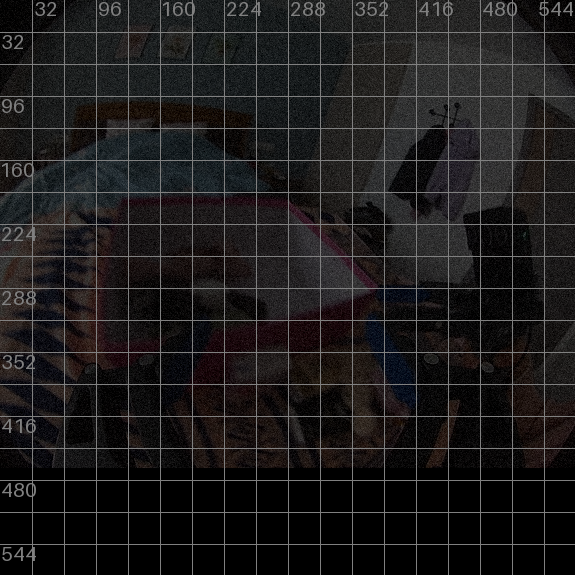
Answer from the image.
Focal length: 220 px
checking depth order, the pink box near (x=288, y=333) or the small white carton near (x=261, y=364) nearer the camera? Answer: the small white carton
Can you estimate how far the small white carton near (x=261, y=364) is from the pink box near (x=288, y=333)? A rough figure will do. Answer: 4cm
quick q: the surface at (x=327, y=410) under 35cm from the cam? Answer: yes
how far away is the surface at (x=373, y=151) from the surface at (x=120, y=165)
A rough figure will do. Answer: 195cm
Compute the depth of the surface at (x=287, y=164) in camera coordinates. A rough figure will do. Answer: 241cm
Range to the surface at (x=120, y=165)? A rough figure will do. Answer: 87cm
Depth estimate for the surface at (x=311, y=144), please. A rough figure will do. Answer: 239cm
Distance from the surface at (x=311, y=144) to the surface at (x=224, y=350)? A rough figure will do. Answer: 262cm
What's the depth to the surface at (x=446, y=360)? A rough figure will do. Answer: 31cm
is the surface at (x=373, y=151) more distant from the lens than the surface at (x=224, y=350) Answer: yes
